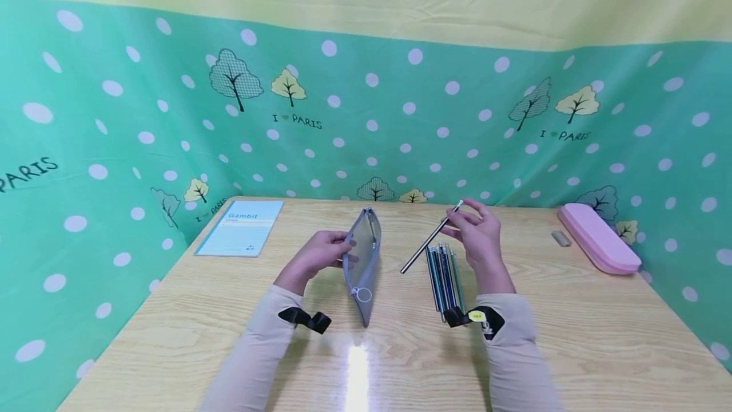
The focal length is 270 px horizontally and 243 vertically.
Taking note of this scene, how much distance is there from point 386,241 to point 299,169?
305mm

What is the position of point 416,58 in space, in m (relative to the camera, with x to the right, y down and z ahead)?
(0.084, -0.298, 0.485)

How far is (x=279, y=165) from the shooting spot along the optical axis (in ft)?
2.249

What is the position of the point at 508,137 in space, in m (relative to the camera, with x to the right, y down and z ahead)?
(0.315, -0.175, 0.608)

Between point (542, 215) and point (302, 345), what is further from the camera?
point (542, 215)

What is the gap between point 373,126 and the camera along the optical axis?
589 mm

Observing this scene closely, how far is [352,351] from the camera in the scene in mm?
435

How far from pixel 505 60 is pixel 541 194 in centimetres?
41.2

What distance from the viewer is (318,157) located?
663mm

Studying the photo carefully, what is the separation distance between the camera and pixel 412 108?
0.552 m

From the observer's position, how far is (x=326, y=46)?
480 mm

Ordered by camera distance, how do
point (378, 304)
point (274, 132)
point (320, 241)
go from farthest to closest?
point (274, 132), point (378, 304), point (320, 241)

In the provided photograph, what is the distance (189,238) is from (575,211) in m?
0.961

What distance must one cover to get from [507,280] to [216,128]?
27.00 inches

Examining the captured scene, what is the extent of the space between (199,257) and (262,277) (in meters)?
0.171

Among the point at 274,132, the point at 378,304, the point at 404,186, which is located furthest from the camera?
the point at 404,186

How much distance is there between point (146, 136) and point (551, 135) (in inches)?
34.05

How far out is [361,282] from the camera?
0.416 m

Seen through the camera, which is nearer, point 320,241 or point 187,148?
point 320,241

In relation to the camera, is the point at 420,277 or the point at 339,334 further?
the point at 420,277

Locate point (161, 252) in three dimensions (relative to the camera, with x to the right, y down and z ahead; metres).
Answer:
(-0.422, 0.104, 0.537)

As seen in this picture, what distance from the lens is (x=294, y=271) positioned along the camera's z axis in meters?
0.391

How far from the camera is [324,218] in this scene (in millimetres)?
710
